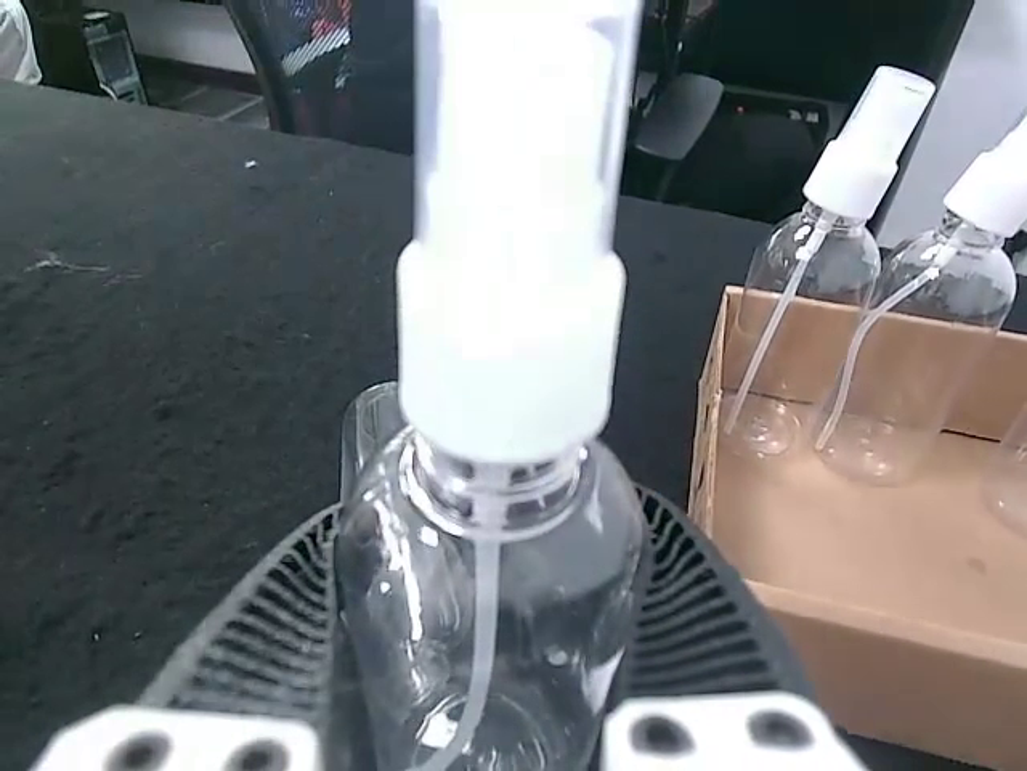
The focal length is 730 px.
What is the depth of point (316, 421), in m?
0.288
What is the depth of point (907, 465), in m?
0.269
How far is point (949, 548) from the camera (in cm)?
24.9
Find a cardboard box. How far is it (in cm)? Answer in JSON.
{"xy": [893, 587], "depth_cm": 23.7}
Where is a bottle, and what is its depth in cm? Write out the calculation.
Position in the image: (822, 256)
Edges: (727, 444), (913, 74)
Size in the image = sqrt((913 - 727)^2 + (444 - 74)^2) = 414 px
Real size ≈ 13.7 cm
Distance = focal length * real size / size in the image = 730 * 13.7 / 414 = 24.2 cm
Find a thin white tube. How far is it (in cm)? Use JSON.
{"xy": [947, 252], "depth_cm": 23.6}
